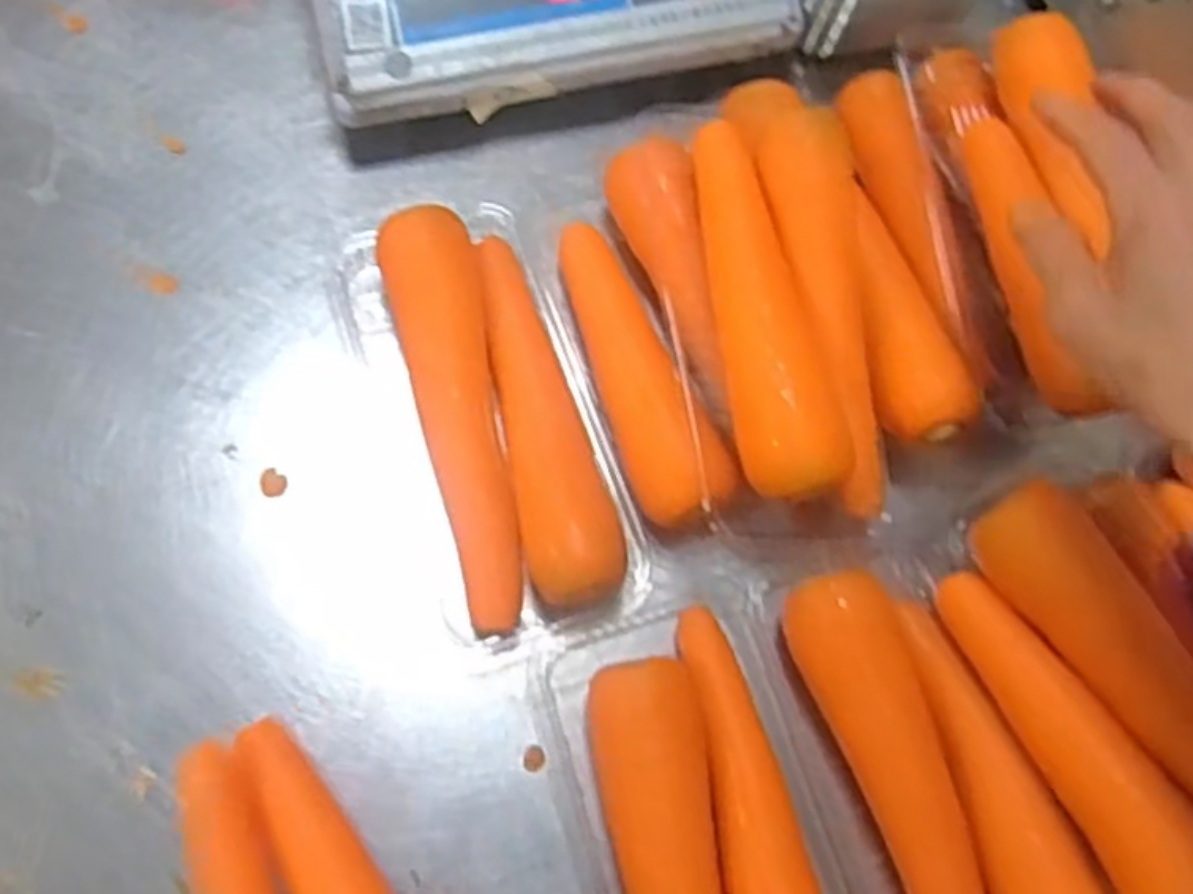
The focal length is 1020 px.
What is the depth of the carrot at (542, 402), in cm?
51.6
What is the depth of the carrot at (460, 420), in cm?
51.1
